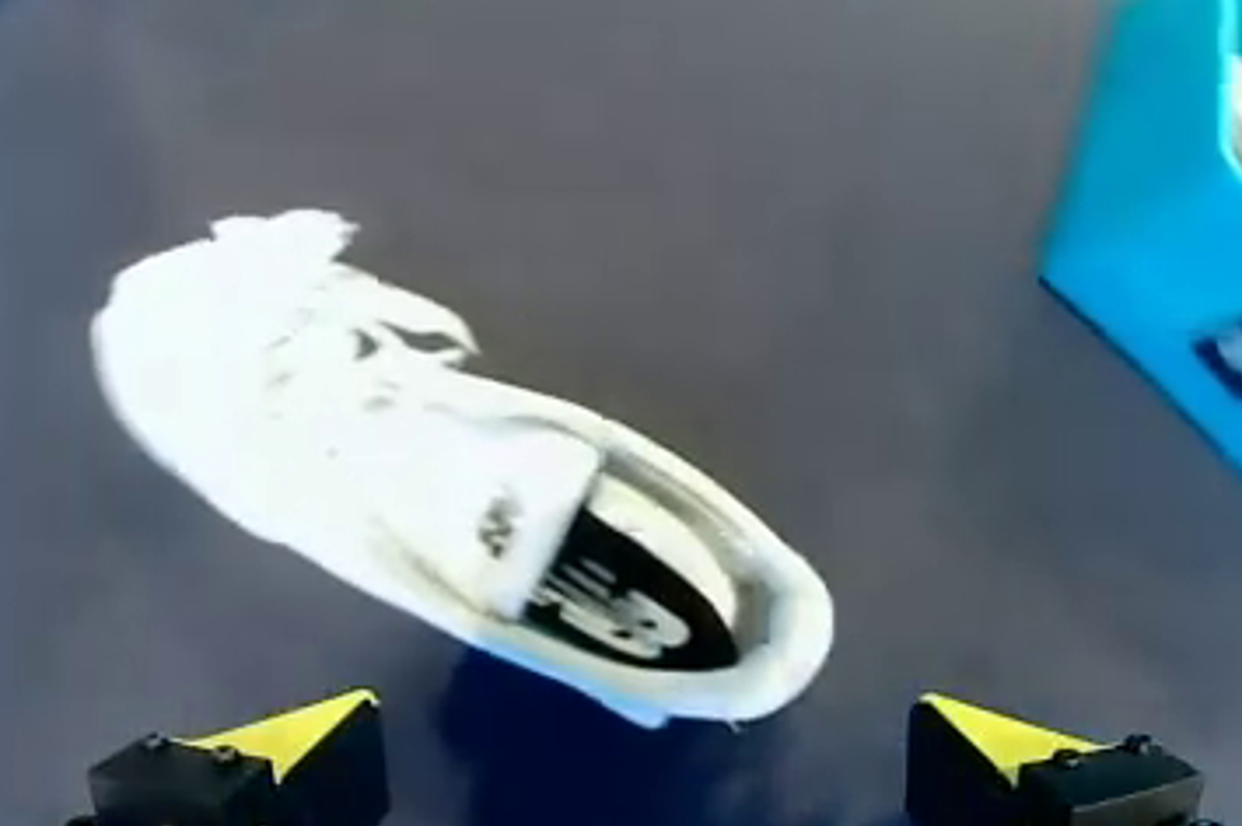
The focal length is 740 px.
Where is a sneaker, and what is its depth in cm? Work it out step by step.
Location: (432, 460)
Edge pixels: (379, 597), (527, 388)
Size in pixels = √((527 − 379)² + (597 − 388)²) = 256 px
True size ≈ 7.5 cm
Distance = focal length × true size / size in pixels = 740 × 7.5 / 256 = 21.7 cm
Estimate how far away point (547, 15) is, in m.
0.327
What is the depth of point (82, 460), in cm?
26.4
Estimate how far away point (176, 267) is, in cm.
22.2
